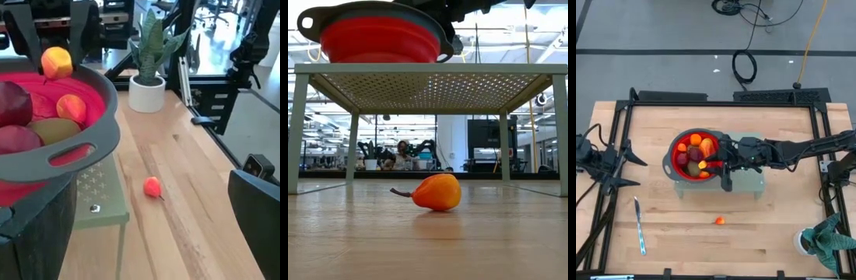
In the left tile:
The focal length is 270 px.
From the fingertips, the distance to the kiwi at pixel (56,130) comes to 16.5 cm.
